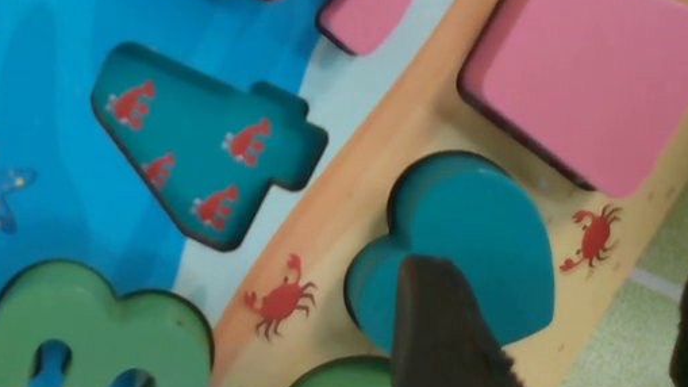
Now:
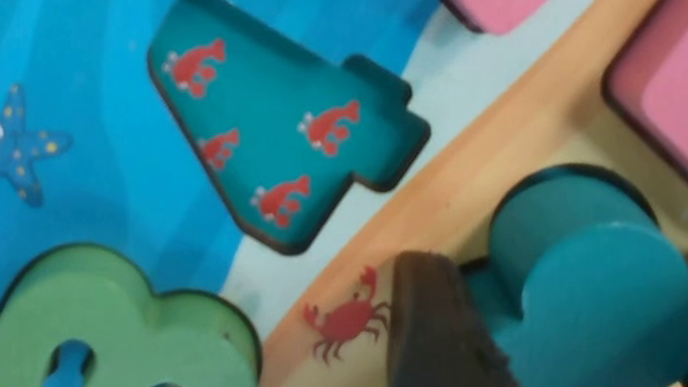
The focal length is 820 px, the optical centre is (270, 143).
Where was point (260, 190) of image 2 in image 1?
[197, 200]
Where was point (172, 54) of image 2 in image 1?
[112, 96]
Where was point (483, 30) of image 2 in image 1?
[354, 52]
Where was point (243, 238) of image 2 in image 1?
[187, 241]
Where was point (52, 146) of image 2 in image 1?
[19, 181]
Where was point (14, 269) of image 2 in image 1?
out of view
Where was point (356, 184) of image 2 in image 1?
[273, 187]
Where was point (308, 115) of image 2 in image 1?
[229, 134]
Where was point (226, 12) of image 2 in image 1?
[151, 58]
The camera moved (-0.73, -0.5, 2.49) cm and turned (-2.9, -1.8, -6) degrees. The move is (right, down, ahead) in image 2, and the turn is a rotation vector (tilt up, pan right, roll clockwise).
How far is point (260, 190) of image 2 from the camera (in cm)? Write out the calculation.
Match in image 1: (197, 200)
Lens distortion: small
With the camera's turn undone = (197, 200) rotated by (2.9, 1.8, 6) degrees = (220, 152)
Parallax in x = 220 - 260 = -40 px
Pixels from centre = 220 - 270 = -50 px
Depth = (focal length * move right - pixels from centre * move ahead) / parallax = (820 * (-0.73) - (-50) * 2.49) / (-40) = (-598.6 - (-124.5)) / (-40) = -474.1 / (-40) = 11.9 cm
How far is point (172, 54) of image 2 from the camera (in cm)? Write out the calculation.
Match in image 1: (112, 96)
Lens distortion: small
With the camera's turn undone = (112, 96) rotated by (2.9, 1.8, 6) degrees = (146, 40)
Parallax in x = 146 - 172 = -26 px
Pixels from centre = 146 - 270 = -124 px
Depth = (focal length * move right - pixels from centre * move ahead) / parallax = (820 * (-0.73) - (-124) * 2.49) / (-26) = (-598.6 - (-308.76)) / (-26) = -289.84 / (-26) = 11.1 cm
